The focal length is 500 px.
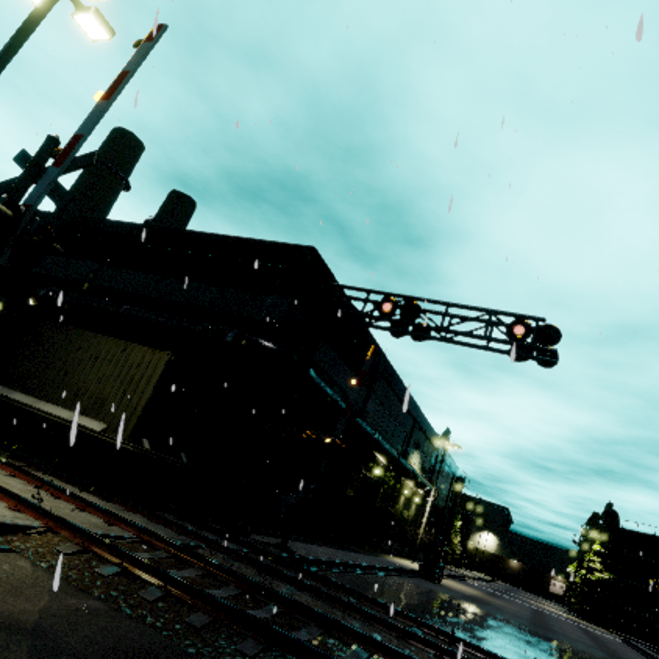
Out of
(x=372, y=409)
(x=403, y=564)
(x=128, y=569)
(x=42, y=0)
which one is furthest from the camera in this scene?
(x=403, y=564)

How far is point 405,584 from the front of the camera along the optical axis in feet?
74.1

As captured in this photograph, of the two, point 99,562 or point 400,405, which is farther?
point 400,405

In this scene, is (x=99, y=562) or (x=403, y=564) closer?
(x=99, y=562)

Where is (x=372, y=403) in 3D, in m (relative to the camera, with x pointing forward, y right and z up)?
(29.37, 2.65, -4.47)

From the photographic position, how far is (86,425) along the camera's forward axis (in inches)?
559

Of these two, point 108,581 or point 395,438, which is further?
point 395,438

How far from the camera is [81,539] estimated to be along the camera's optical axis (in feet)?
25.4

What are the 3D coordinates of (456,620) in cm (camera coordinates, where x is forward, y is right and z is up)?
(1664, 440, -1000)

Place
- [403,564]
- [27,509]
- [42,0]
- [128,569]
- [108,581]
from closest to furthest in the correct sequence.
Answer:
[108,581]
[128,569]
[27,509]
[42,0]
[403,564]

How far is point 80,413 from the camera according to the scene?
14739 mm

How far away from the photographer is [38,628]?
5.00 meters

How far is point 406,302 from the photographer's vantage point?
15.5 metres

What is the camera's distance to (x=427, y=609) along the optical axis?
16.7 m

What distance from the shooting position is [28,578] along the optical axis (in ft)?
20.6

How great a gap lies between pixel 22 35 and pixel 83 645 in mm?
11352

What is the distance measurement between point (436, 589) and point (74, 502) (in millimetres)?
21786

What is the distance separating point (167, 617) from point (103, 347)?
10963mm

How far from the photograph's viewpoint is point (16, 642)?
457 centimetres

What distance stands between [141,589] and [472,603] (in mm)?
24117

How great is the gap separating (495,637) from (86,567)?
14.3 meters

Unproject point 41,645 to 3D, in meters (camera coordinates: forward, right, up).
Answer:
(4.67, -2.59, -2.88)

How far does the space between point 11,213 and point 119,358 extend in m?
9.01
